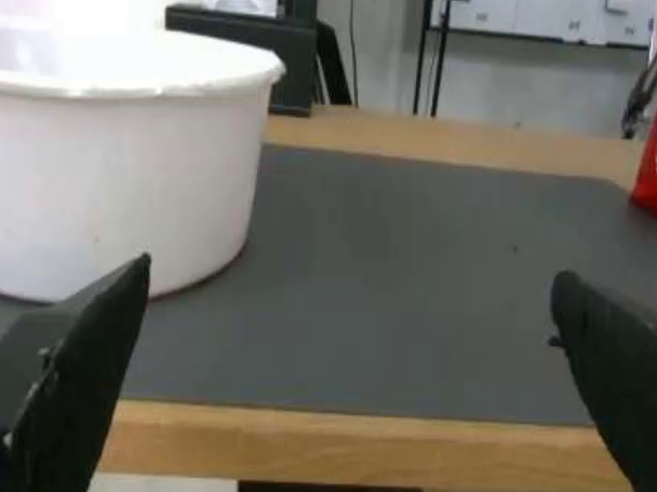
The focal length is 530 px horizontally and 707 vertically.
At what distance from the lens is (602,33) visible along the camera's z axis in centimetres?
292.5

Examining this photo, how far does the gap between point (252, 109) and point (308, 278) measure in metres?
0.09

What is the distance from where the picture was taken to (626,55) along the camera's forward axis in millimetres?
3134

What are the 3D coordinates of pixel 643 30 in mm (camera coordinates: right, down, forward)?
(1690, -865, 2922)

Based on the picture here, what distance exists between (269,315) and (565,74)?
3.26 metres

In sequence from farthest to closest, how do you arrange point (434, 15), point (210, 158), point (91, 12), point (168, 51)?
point (434, 15)
point (91, 12)
point (168, 51)
point (210, 158)

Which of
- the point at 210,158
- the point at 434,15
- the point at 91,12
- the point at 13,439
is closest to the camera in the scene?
the point at 13,439

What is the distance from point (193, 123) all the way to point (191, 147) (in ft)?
0.03

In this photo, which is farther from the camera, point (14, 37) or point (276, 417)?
point (14, 37)

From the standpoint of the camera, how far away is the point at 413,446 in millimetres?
249

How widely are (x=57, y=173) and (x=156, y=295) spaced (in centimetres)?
7.8

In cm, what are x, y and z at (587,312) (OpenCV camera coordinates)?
(5.7, 1.1, 11.7)

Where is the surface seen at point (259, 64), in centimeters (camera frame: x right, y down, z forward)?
(-4.8, -9.6, 37.4)

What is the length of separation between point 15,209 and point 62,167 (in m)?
0.03

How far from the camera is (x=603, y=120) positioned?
323.0 cm

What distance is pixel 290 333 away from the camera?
0.30 metres

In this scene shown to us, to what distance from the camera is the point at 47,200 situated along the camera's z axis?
0.26 meters

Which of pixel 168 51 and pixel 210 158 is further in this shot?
pixel 168 51

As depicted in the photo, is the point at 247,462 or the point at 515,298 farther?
the point at 515,298

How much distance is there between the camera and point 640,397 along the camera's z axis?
0.10m

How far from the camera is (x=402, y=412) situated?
0.26 meters

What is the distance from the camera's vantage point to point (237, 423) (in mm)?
239

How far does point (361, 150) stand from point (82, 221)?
1.338 feet
